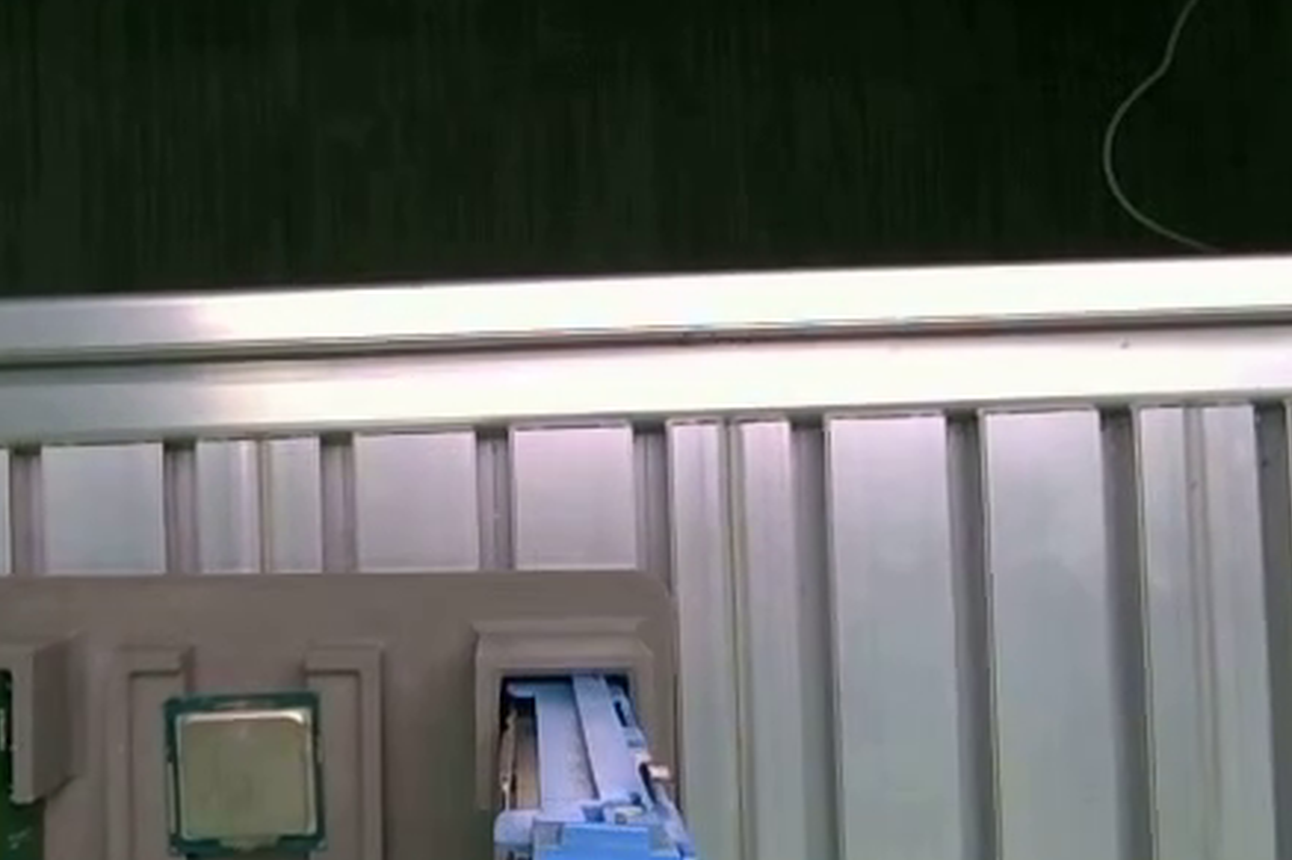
Prompt: In standard image coordinates, is the x value of the processor chip seen at (243, 775) less than half the image width? Answer in JSON.
Response: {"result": "yes"}

Prompt: If the image were flipped only top to bottom, which side of the processor chip seen at (243, 775) would the disk be on, right or left? Answer in JSON.
Response: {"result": "right"}

